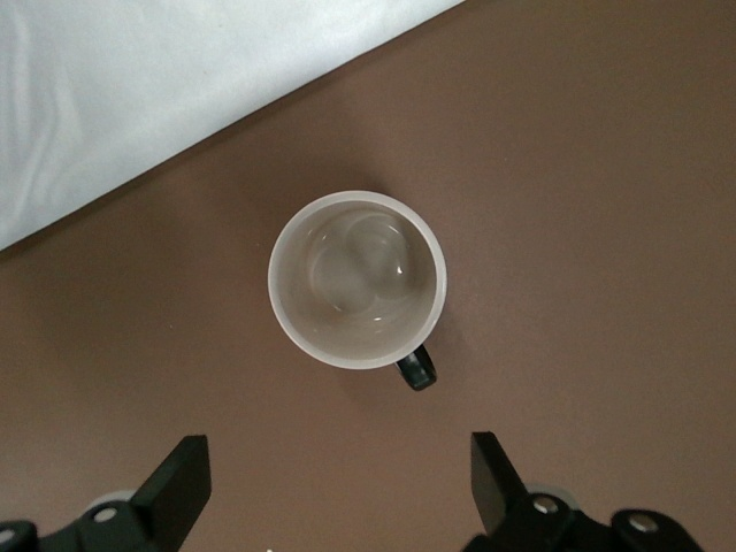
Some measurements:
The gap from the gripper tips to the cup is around 17 cm.
